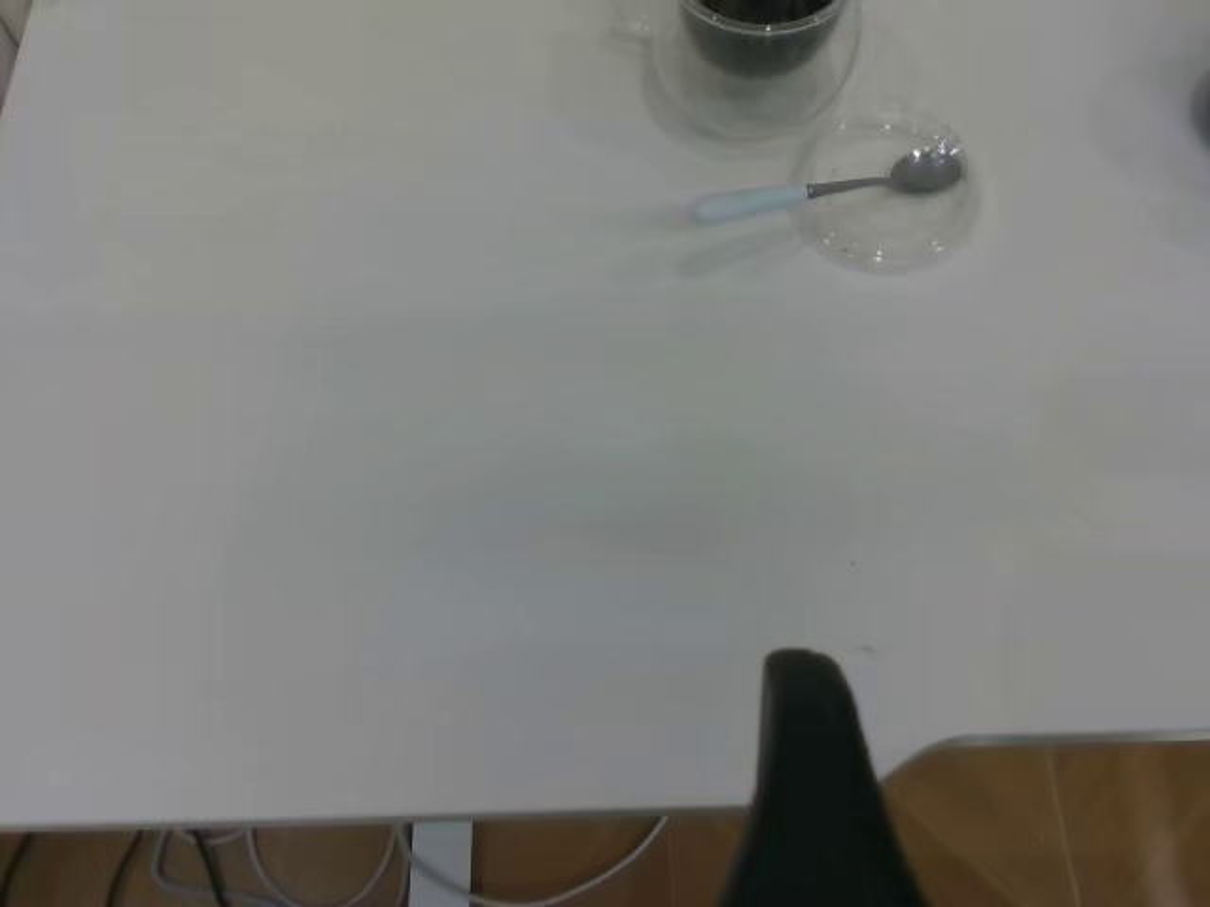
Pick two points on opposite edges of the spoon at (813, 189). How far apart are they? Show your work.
Real size: about 13.3 cm
Edge pixels: (690, 210), (961, 165)
Apparent size = sqrt((961 - 690)^2 + (210 - 165)^2) = 275 px
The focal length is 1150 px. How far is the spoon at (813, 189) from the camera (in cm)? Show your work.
Depth = focal length * real size / apparent size = 1150 * 13.3 / 275 = 55.6 cm
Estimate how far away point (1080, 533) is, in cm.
49.2
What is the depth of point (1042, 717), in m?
0.46
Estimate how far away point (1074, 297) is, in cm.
54.1
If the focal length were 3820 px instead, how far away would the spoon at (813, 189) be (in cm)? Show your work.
Depth = focal length * real size / apparent size = 3820 * 13.3 / 275 = 184.7 cm
